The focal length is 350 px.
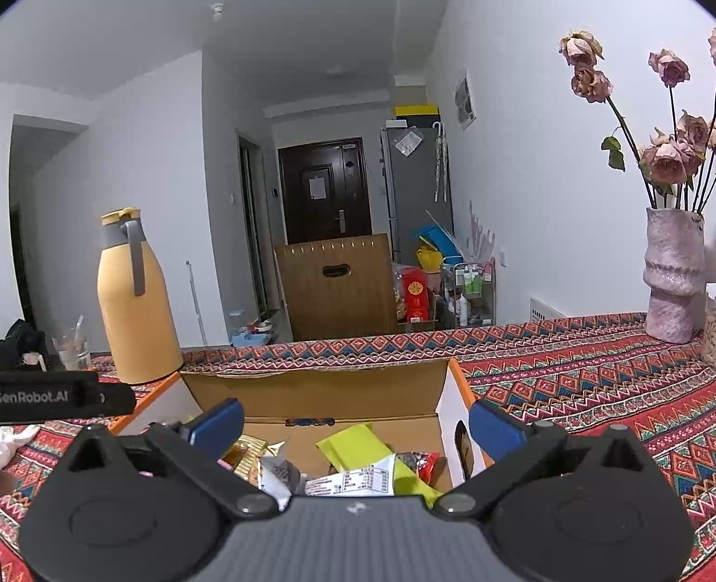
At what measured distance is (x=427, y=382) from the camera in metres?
0.35

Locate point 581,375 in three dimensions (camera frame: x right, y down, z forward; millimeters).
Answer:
(307, 109, 391)

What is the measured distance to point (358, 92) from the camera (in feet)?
13.20

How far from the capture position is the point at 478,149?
1939mm

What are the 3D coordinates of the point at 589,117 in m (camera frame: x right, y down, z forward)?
(0.689, -0.538, 0.772)

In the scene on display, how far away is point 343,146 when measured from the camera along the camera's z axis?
4494 mm

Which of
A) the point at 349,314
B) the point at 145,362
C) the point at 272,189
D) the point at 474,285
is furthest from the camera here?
the point at 272,189

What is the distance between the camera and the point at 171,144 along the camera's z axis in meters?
2.42

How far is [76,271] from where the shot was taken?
8.686ft

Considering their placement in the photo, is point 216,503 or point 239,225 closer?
point 216,503

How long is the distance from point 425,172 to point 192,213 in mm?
1987

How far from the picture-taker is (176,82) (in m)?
2.30

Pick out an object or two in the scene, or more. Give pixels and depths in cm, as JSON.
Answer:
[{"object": "cardboard box", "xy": [310, 394], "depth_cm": 36.6}, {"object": "yellow-green packet", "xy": [357, 445], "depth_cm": 25.5}]

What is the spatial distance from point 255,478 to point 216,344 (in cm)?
274.2

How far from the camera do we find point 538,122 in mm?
1113

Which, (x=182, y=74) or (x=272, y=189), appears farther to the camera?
(x=272, y=189)

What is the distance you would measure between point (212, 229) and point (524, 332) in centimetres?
258.3

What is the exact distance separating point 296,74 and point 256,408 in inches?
153.67
